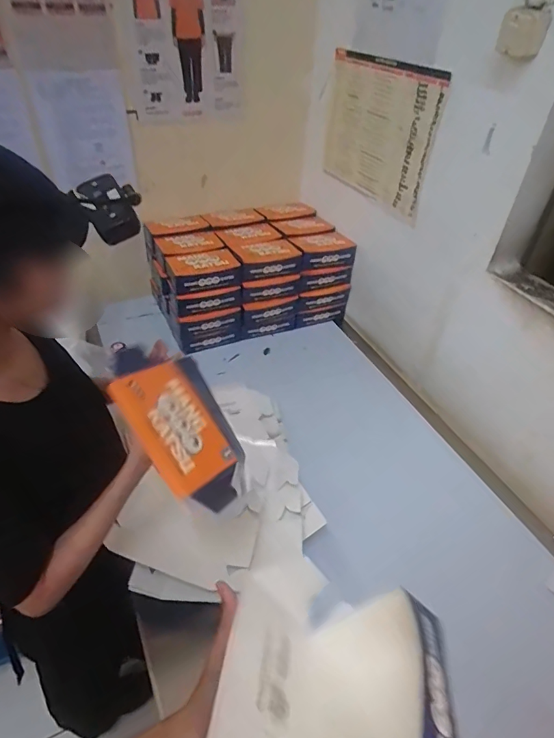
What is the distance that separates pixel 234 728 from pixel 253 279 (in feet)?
3.460

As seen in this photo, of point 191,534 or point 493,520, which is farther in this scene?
point 493,520

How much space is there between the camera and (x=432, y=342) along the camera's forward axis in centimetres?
122.0

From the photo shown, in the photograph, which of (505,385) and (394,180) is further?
(394,180)

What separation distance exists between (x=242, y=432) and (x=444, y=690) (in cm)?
76.7

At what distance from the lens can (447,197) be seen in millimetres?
1029

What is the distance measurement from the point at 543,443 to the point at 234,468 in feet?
2.276

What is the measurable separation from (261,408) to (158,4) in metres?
1.056

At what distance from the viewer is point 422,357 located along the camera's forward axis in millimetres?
1257

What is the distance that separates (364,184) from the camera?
51.17 inches

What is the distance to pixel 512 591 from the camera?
943 millimetres

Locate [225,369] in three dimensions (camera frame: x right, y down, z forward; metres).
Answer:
(-0.148, 0.003, 1.323)

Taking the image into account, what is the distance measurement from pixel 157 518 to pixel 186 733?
48.6 centimetres

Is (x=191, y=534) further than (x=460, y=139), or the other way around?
(x=460, y=139)

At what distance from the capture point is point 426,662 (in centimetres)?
37.4

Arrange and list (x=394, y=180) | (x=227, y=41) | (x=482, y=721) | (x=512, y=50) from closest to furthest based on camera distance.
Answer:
(x=512, y=50) → (x=482, y=721) → (x=394, y=180) → (x=227, y=41)

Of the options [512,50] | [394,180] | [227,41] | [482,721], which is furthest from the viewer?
[227,41]

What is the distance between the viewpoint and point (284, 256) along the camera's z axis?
1287 millimetres

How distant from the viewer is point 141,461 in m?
0.657

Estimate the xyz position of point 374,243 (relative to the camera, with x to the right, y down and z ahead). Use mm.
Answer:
(276, -353, 1302)

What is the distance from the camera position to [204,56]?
1242 mm

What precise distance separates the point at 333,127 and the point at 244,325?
621 mm

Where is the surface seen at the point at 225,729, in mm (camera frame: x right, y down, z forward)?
(-37, 264, 337)
